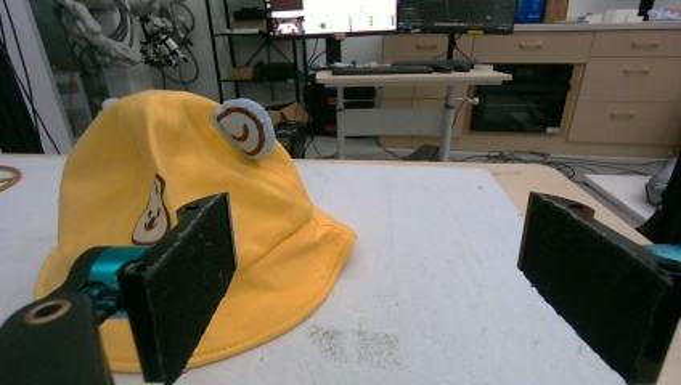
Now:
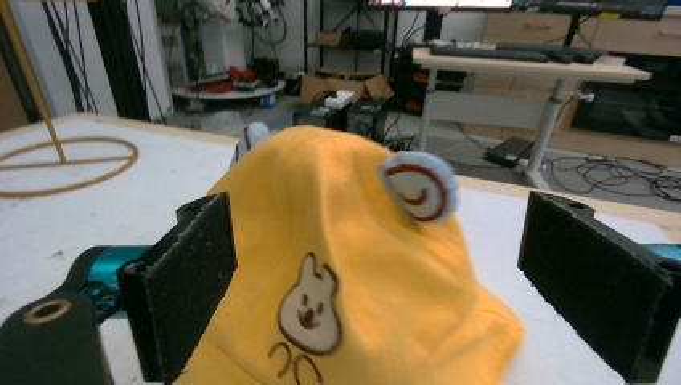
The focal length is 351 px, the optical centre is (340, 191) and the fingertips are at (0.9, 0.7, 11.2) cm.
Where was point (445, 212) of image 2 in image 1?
[265, 143]
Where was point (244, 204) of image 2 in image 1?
[102, 160]
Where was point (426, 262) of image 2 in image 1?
[259, 184]
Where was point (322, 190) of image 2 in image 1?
[148, 124]
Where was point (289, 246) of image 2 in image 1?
[143, 184]
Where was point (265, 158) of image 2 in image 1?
[111, 113]
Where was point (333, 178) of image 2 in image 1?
[161, 117]
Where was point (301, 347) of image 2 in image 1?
[145, 243]
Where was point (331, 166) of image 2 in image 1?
[159, 108]
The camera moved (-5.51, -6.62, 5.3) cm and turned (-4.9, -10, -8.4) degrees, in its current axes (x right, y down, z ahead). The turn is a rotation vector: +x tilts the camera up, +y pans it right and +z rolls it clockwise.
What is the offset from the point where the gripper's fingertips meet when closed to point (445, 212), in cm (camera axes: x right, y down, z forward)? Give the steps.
In image 1: (265, 143)
Lens distortion: small
Without the rotation = (265, 143) rotated by (4.9, 10, 8.4) degrees = (336, 107)
Shift in x = 336 - 445 = -109 px
Pixels from centre = 336 - 340 = -4 px
Depth = (focal length × move right - pixels from centre × move ahead) / shift = (351 × (-5.51) - (-4) × 5.3) / (-109) = (-1934.01 - (-21.2)) / (-109) = -1912.81 / (-109) = 17.5 cm
Right of the camera = (x - centre x) × depth / focal length = (445 - 340) × 17.5 / 351 = 5.2 cm
Down from the camera = (y - centre y) × depth / focal length = (212 - 191) × 17.5 / 351 = 1.0 cm
From the fingertips = (right, down, depth) - fingertips = (5.2, 1.0, 17.5) - (0.9, 0.7, 11.2) = (4.3, 0.3, 6.3) cm
Between the fingers? no
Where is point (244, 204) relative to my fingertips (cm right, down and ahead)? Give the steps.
In image 1: (102, 160)
Lens distortion: small
Without the rotation = (102, 160) rotated by (4.9, 10, 8.4) degrees = (188, 106)
Shift in y = 106 - 204 = -98 px
Pixels from centre = 106 - 191 = -85 px
Depth = (focal length × move down - pixels from centre × move ahead) / shift = (351 × (-6.62) - (-85) × 5.3) / (-98) = (-2323.62 - (-450.5)) / (-98) = -1873.12 / (-98) = 19.1 cm
Right of the camera = (x - centre x) × depth / focal length = (244 - 340) × 19.1 / 351 = -5.2 cm
Down from the camera = (y - centre y) × depth / focal length = (204 - 191) × 19.1 / 351 = 0.7 cm
From the fingertips = (right, down, depth) - fingertips = (-5.2, 0.7, 19.1) - (0.9, 0.7, 11.2) = (-6.1, 0.0, 7.9) cm
Between the fingers? no
